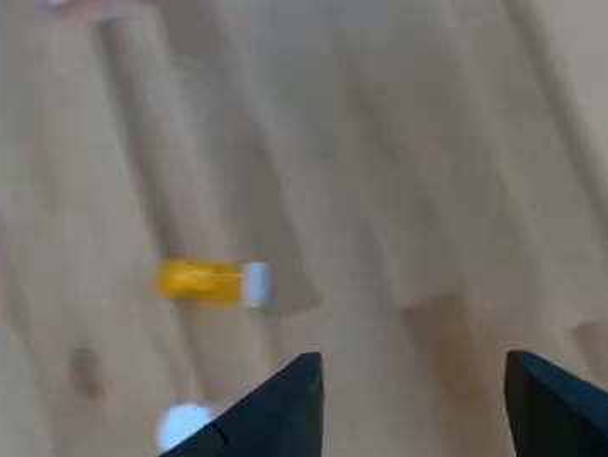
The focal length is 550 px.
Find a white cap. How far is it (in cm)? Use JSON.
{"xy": [255, 270], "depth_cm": 32.3}
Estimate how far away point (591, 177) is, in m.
0.348
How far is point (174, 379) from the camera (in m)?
0.335
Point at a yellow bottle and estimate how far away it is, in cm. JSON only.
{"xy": [211, 281], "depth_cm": 32.8}
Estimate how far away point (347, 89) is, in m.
0.357
